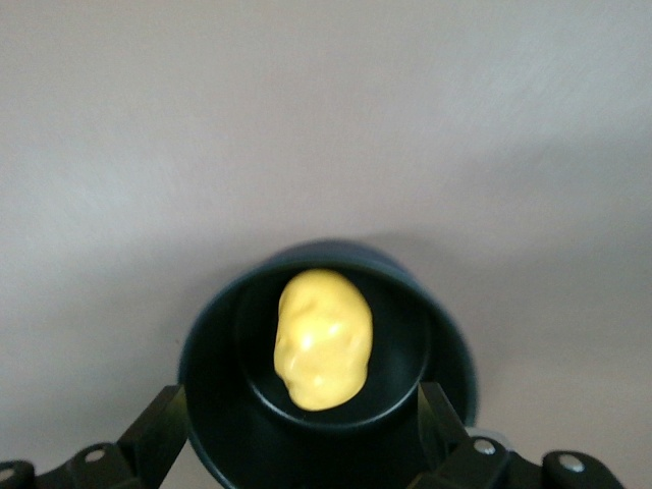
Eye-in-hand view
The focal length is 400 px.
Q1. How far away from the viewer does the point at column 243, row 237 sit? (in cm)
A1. 29.8 cm

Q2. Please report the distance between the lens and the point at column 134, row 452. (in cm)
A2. 11.2 cm

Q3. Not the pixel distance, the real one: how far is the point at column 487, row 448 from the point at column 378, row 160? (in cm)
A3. 21.2 cm

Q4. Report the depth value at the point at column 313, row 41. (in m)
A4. 0.270 m

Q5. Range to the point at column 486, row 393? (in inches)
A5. 12.0 in

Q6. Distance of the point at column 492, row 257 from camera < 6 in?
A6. no

